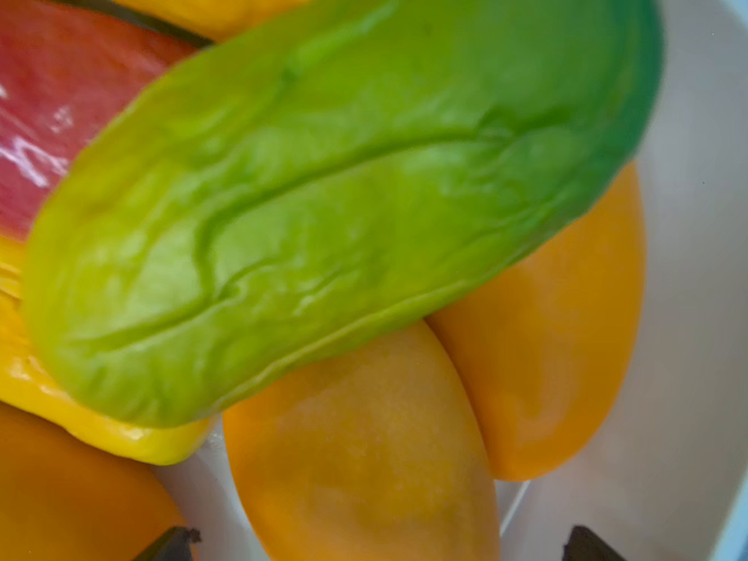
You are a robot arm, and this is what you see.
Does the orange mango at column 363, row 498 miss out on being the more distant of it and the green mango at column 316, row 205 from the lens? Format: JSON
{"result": "no"}

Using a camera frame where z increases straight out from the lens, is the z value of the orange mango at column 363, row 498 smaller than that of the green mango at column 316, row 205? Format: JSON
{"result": "no"}

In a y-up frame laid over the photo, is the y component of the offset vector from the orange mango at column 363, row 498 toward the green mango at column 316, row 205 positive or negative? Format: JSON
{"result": "positive"}

